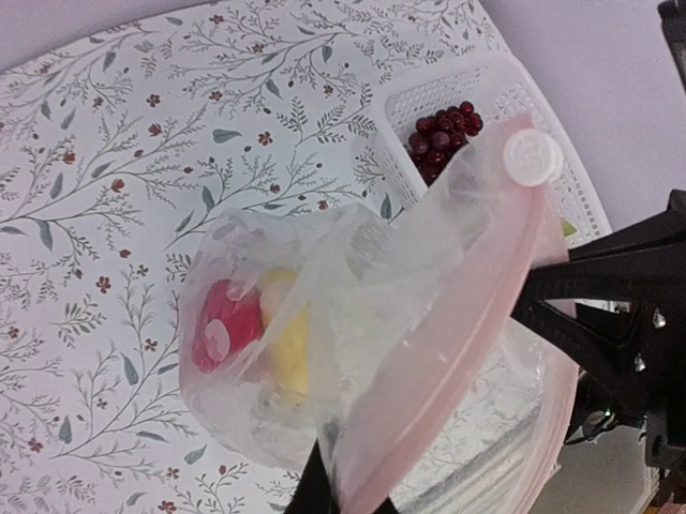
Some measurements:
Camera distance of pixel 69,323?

About 30 cm

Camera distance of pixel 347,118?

About 43 cm

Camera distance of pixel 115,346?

About 31 cm

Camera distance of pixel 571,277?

About 11 cm

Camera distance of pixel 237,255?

About 36 cm

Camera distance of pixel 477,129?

About 44 cm

